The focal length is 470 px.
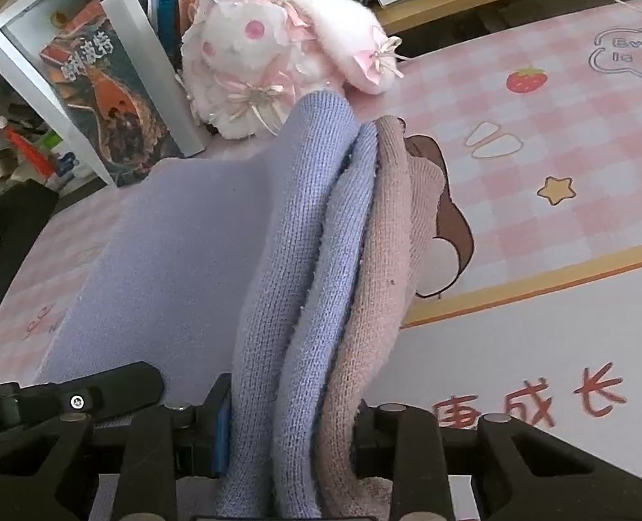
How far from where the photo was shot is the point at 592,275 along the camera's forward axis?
234 mm

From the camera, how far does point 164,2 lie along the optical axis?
53.0 centimetres

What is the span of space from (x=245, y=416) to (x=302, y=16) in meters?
0.397

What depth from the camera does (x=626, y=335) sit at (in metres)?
0.204

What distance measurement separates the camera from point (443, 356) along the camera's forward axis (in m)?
0.251

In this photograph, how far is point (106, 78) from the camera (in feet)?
1.660

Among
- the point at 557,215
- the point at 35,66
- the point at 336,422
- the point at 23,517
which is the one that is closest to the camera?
the point at 23,517

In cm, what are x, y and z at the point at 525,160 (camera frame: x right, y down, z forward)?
(14.5, -7.0, 31.0)

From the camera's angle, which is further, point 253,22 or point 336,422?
point 253,22

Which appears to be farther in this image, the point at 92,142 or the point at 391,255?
the point at 92,142

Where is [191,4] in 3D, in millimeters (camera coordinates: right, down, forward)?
(-154, -321, 518)

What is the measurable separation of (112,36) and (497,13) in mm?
433

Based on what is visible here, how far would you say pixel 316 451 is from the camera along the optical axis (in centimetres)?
10.0

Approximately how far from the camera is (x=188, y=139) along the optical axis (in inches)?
21.19

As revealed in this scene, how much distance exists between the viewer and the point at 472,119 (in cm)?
36.4

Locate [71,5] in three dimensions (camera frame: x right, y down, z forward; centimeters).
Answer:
(-41.9, -44.7, 65.6)

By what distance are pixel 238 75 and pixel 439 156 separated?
8.70 inches

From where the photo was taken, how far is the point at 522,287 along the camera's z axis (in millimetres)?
253

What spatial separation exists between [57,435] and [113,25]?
514mm

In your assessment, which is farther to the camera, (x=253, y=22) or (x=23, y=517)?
(x=253, y=22)

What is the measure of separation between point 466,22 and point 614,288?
0.377 metres

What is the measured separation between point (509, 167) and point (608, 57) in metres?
0.162

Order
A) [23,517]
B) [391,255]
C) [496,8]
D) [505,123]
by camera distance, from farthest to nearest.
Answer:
1. [496,8]
2. [505,123]
3. [391,255]
4. [23,517]
